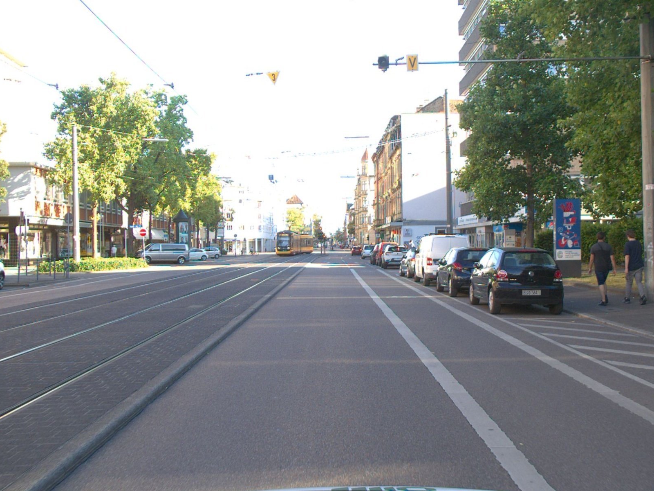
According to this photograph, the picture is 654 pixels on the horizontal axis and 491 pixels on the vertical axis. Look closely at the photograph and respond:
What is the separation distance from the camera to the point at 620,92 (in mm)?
17847

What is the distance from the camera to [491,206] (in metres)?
31.5

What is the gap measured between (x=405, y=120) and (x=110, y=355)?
2688 inches

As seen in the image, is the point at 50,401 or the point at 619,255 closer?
the point at 50,401

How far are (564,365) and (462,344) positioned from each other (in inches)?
82.1

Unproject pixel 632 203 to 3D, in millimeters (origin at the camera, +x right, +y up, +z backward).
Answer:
(10245, 1355, -21802)

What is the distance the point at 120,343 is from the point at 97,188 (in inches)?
1891

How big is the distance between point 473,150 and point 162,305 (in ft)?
62.0

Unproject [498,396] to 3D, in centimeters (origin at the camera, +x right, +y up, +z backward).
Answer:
(184, -154, -703)

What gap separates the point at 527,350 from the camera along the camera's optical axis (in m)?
10.00

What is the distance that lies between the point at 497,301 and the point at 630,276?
394cm

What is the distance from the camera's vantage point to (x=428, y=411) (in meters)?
6.46

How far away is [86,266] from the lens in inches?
1935

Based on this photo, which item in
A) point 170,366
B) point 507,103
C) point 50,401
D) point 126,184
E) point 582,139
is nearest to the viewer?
point 50,401

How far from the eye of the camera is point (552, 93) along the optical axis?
29.2 m

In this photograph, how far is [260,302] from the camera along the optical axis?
1756cm

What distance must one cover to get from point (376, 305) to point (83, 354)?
29.1ft

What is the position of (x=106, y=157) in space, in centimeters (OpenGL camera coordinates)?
(-1881, 712, -5683)

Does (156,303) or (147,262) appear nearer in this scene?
(156,303)

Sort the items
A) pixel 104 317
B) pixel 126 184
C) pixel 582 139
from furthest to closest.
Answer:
pixel 126 184 > pixel 582 139 > pixel 104 317

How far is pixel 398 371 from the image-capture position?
8457 mm

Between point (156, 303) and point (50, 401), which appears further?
point (156, 303)

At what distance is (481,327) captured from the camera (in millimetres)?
12682
